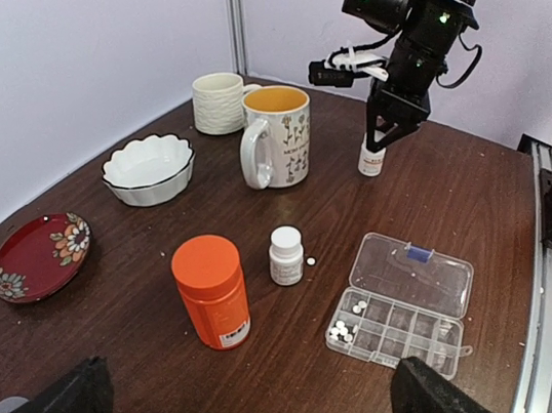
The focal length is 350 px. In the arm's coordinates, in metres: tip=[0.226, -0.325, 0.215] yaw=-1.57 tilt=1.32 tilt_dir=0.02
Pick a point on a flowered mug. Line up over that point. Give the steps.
Flowered mug: at (277, 133)
Spot straight below the gripper: below the picture
Error right in the picture ≈ 0.024 m
Error up in the picture ≈ 0.337 m
Picture right, in the arm's axes = (cos(yaw), sin(yaw)) = (cos(-1.57), sin(-1.57)) = (0.001, -1.000)
Picture up, in the arm's axes = (-sin(yaw), cos(yaw)) = (1.000, 0.001)
Move = error right × picture right + error up × picture up = 0.024 × (0.001, -1.000) + 0.337 × (1.000, 0.001) = (0.337, -0.024) m
New position = tip + move = (0.226, -0.325) + (0.337, -0.024) = (0.563, -0.349) m
Distance to move = √(0.337² + (-0.024)²) = 0.338 m
Lined up before moving (within 0.02 m)? 0.338 ≥ 0.02, so no
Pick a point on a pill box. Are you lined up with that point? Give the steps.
Pill box: at (415, 289)
Spot straight below the gripper: below the picture
Error right in the picture ≈ 0.159 m
Error up in the picture ≈ 0.162 m
Picture right, in the arm's axes = (cos(yaw), sin(yaw)) = (cos(-1.57), sin(-1.57)) = (0.001, -1.000)
Picture up, in the arm's axes = (-sin(yaw), cos(yaw)) = (1.000, 0.001)
Move = error right × picture right + error up × picture up = 0.159 × (0.001, -1.000) + 0.162 × (1.000, 0.001) = (0.162, -0.159) m
New position = tip + move = (0.226, -0.325) + (0.162, -0.159) = (0.388, -0.484) m
Distance to move = √(0.162² + (-0.159)²) = 0.227 m
Lined up (within 0.02 m)? 0.227 ≥ 0.02, so no
